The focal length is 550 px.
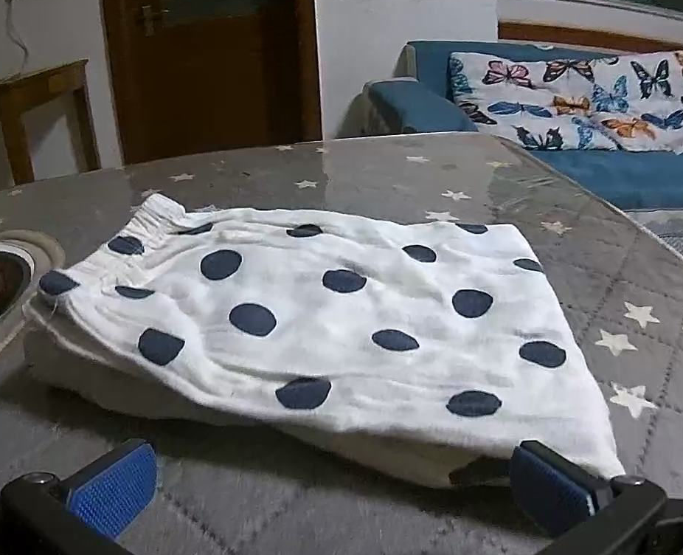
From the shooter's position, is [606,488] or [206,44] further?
[206,44]

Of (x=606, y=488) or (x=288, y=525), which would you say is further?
(x=288, y=525)

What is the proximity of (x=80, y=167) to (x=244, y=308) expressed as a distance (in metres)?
2.326

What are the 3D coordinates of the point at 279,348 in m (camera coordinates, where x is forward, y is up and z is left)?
(0.222, -0.029, 0.025)

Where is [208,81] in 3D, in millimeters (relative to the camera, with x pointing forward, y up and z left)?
(2315, 889, 593)

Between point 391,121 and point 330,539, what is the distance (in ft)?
5.036

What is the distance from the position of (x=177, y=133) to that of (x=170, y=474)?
240.8 cm

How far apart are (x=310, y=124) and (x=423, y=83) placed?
505mm

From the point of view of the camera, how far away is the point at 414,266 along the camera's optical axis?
0.910 feet

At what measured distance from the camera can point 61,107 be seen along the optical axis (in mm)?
2075

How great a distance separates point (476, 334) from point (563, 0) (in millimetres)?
2948

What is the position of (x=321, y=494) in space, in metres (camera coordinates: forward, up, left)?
(0.185, -0.077, 0.007)

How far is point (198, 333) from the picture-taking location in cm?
22.5

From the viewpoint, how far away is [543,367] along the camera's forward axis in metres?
0.210

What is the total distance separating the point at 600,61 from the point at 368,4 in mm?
999

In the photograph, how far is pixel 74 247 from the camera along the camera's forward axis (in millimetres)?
411

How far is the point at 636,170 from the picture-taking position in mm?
1699

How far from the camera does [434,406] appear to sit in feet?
0.625

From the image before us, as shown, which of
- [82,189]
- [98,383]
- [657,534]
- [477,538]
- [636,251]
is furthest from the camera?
[82,189]

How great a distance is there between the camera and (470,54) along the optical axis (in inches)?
78.81

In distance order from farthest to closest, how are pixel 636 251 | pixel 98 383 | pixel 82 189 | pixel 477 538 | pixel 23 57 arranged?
pixel 23 57 > pixel 82 189 > pixel 636 251 > pixel 98 383 > pixel 477 538

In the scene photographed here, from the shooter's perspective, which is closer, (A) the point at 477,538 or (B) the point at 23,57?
(A) the point at 477,538

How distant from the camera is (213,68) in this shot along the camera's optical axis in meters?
2.295
